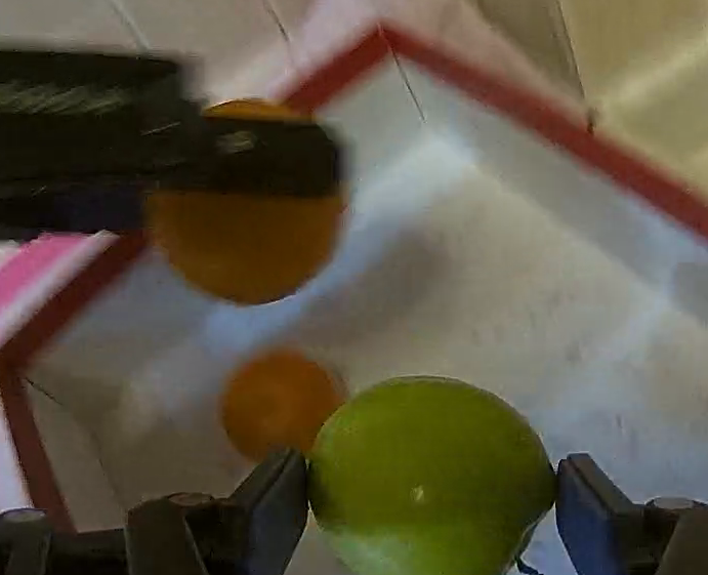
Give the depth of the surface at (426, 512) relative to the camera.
11.7 cm
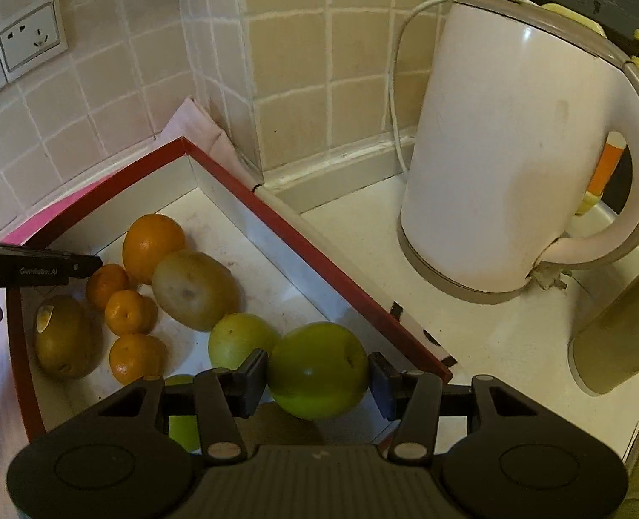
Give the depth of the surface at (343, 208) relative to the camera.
34.9 cm
